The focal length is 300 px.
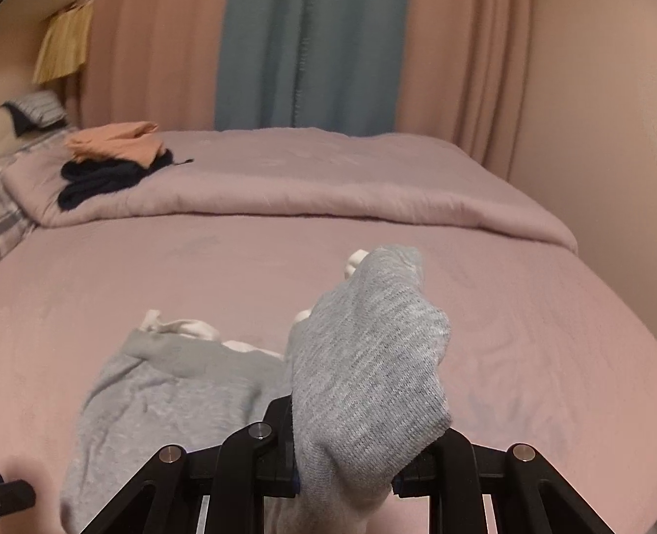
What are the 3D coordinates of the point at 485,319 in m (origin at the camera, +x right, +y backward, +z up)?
(0.227, -0.396, -0.072)

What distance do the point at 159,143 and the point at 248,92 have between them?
65.0 centimetres

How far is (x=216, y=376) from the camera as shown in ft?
0.843

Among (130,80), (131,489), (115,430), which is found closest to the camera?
(131,489)

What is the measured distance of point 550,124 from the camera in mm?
1045

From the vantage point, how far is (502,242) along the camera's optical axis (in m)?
0.637

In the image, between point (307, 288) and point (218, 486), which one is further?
point (307, 288)

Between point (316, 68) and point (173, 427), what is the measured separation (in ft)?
4.439

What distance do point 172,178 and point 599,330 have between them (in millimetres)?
946

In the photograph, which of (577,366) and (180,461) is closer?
(180,461)

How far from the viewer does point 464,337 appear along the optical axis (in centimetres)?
36.2

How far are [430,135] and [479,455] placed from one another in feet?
4.877

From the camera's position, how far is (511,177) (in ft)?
4.599

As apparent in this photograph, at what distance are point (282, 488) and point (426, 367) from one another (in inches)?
1.90

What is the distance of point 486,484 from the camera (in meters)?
0.057

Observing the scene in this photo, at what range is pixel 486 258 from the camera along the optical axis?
22.02 inches

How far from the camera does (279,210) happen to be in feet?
2.046

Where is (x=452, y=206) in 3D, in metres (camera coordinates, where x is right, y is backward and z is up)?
(0.278, -0.643, 0.142)

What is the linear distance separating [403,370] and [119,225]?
735 mm

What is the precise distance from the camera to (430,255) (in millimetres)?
547

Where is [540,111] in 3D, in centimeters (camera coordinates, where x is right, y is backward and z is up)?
(102.1, -109.3, 81.5)

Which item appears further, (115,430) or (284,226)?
(284,226)

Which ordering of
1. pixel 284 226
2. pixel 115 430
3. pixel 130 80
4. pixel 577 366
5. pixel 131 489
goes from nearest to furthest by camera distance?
pixel 131 489 < pixel 115 430 < pixel 577 366 < pixel 284 226 < pixel 130 80
